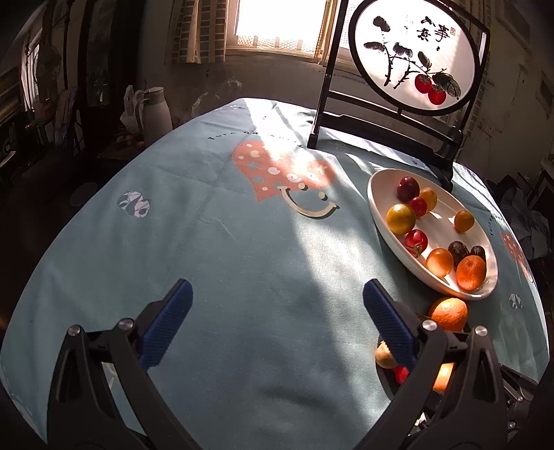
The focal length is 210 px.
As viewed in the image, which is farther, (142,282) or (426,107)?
(426,107)

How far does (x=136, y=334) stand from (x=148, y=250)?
0.138 metres

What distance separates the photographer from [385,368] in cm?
12.6

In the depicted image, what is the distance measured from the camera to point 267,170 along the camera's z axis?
292mm

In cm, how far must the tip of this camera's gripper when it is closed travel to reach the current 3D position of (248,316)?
5.5

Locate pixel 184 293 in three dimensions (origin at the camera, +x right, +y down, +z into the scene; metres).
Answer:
(-0.048, 0.038, 0.099)

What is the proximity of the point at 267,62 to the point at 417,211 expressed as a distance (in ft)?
3.210

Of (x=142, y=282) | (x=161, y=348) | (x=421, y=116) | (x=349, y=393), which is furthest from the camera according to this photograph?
(x=421, y=116)

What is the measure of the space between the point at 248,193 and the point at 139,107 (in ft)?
2.585

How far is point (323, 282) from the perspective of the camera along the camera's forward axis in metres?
0.187

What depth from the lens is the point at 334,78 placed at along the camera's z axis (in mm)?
830

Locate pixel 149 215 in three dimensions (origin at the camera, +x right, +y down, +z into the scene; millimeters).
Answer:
(-140, -5, 205)

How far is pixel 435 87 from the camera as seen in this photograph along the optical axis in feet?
0.947

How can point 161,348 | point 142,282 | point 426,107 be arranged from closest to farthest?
point 161,348
point 142,282
point 426,107

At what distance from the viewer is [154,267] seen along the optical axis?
169 millimetres

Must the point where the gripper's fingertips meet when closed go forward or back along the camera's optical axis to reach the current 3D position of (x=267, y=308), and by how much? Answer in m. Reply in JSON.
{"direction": "forward", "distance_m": 0.033}

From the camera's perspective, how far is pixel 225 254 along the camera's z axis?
192 mm

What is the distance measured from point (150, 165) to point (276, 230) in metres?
0.204

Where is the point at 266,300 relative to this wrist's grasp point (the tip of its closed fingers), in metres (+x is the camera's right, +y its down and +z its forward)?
(-0.008, 0.033, 0.038)

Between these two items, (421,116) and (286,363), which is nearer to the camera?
(286,363)

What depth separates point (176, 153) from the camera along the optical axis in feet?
0.943

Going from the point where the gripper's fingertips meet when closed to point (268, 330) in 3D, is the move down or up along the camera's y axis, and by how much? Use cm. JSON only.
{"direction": "down", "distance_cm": 5.2}

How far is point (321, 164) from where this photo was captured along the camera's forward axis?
0.331m

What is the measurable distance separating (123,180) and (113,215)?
0.210 feet

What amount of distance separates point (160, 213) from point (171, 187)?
44 mm

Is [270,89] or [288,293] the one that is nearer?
[288,293]

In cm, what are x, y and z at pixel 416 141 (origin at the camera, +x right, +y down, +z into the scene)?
(32.5, -18.1, 39.5)
